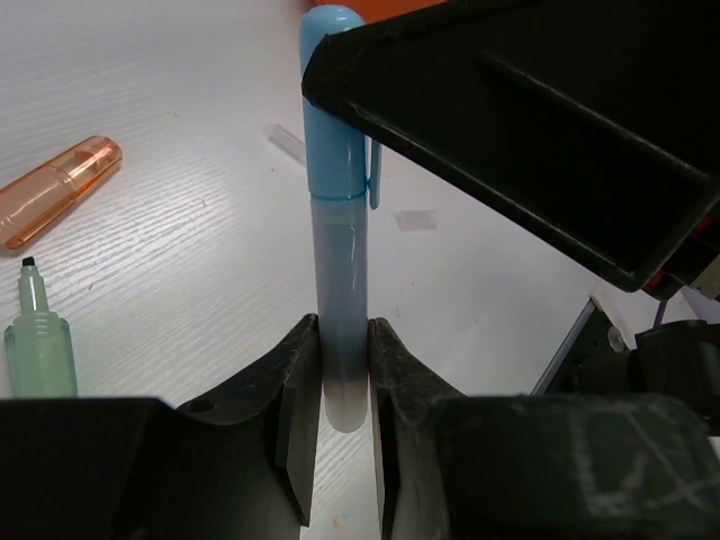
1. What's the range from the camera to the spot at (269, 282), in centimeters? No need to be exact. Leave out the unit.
30
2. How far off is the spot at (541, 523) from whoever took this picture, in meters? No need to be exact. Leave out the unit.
0.03
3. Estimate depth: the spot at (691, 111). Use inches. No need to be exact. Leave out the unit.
3
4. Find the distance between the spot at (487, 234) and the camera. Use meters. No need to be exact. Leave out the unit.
0.44
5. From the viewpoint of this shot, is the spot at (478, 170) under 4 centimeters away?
no
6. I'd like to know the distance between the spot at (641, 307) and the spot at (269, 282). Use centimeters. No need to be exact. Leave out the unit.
49
